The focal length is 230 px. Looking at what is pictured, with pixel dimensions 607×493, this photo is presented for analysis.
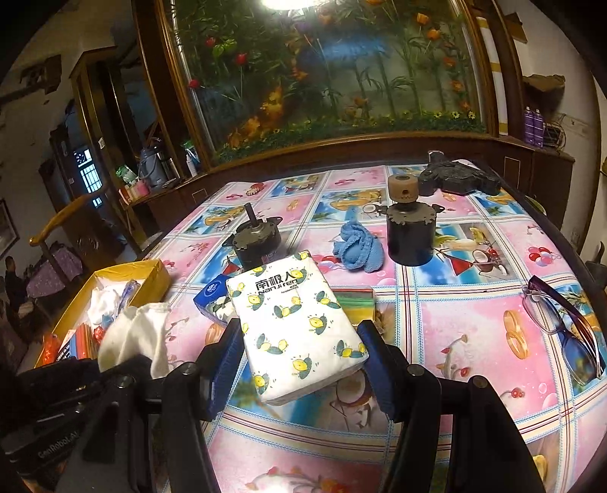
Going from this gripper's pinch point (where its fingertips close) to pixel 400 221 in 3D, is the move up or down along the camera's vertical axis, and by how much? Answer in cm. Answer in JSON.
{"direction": "up", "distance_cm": 7.8}

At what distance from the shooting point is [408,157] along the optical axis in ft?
3.431

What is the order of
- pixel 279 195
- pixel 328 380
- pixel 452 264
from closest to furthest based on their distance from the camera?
pixel 328 380
pixel 452 264
pixel 279 195

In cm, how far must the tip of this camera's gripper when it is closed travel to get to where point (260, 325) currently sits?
3.0

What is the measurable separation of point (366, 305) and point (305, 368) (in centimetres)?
11.2

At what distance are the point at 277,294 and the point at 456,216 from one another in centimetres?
31.9

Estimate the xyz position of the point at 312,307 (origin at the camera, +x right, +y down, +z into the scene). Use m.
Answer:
(0.006, 0.022, 0.112)

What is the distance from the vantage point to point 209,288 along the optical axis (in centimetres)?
25.7

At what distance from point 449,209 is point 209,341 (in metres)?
0.387

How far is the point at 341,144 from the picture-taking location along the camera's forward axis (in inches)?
43.70

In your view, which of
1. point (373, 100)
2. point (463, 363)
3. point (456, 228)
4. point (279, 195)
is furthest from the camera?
point (373, 100)

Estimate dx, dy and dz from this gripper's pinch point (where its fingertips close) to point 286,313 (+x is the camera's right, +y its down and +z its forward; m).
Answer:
(-0.008, -0.012, -0.019)

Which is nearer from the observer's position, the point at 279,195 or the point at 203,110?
the point at 279,195

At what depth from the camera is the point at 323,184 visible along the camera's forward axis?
51.8 centimetres

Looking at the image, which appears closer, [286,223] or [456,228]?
[456,228]

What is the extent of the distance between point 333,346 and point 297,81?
1.366m

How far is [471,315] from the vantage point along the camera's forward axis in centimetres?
16.7

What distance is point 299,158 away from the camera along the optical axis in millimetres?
1220

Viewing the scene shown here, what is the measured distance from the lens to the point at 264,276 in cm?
12.6

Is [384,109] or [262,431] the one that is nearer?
[262,431]

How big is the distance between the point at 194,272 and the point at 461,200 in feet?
1.537

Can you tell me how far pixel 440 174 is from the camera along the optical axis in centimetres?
35.5

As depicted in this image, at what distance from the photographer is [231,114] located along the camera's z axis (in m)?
1.212

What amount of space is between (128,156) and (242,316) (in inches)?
96.55

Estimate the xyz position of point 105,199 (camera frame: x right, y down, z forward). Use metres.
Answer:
(-0.857, -0.278, 0.735)

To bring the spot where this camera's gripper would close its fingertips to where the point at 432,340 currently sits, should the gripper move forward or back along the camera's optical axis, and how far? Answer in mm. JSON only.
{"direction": "forward", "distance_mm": 36}

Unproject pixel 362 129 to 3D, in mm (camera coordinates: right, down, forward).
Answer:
(343, -718, 1087)
